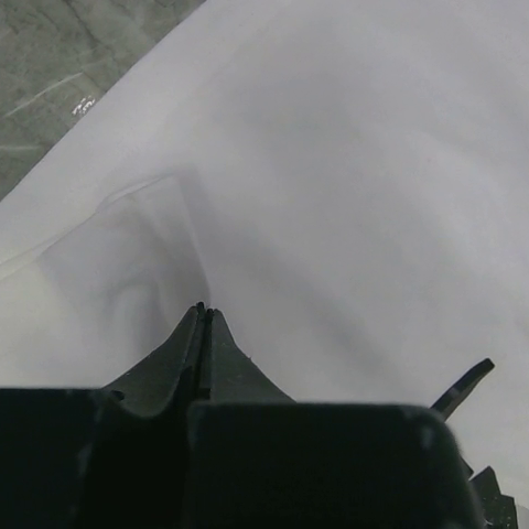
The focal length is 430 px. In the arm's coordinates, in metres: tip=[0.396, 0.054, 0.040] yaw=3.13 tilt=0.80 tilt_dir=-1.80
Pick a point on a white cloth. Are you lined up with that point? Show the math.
White cloth: at (347, 173)
Where the gripper would land if lowered straight down: (195, 304)
Offset right in the picture ≈ 0.062 m
Offset up in the picture ≈ 0.054 m
Picture right, in the arm's axes = (cos(yaw), sin(yaw)) = (cos(3.13), sin(3.13)) = (-1.000, 0.012)
Picture up, in the arm's axes = (-sin(yaw), cos(yaw)) = (-0.012, -1.000)
Move = offset right × picture right + offset up × picture up = 0.062 × (-1.000, 0.012) + 0.054 × (-0.012, -1.000) = (-0.063, -0.053) m
Target = tip + move = (0.396, 0.054) + (-0.063, -0.053) = (0.333, 0.001) m
Length of the move = √((-0.063)² + (-0.053)²) = 0.082 m
Lined up (within 0.02 m)? 0.082 ≥ 0.02, so no
